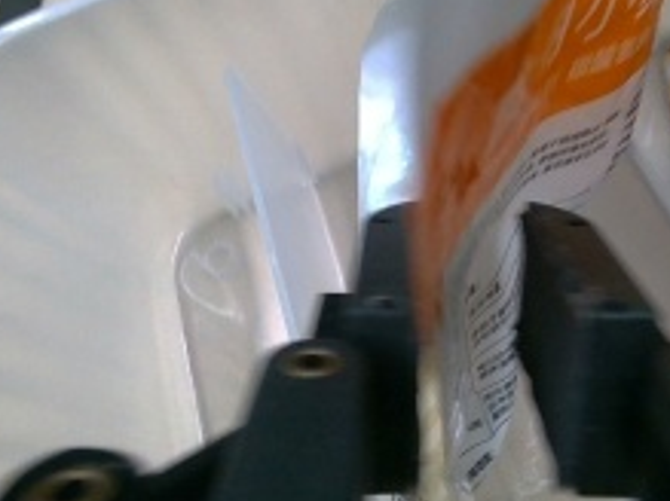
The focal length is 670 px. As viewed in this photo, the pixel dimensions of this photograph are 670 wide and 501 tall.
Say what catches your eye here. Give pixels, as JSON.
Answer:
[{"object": "packet", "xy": [539, 102]}]

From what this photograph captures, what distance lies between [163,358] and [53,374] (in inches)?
2.12

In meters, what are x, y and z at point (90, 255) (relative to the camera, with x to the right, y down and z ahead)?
(-0.068, 0.001, 0.197)

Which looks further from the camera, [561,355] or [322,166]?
[322,166]

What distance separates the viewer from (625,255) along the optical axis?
0.193m

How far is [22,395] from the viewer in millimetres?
153

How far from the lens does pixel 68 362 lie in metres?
0.173

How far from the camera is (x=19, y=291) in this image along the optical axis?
0.538ft

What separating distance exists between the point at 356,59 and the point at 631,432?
0.480 feet

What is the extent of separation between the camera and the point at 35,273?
171 mm

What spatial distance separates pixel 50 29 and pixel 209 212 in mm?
84

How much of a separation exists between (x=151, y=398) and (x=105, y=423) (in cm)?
2.7

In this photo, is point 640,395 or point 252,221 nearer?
point 640,395

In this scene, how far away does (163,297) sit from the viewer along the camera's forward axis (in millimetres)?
228

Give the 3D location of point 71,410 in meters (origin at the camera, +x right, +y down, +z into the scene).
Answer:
(-0.061, 0.038, 0.167)

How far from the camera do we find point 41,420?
0.156 metres

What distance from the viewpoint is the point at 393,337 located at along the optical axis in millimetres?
74

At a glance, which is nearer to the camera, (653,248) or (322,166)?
(653,248)
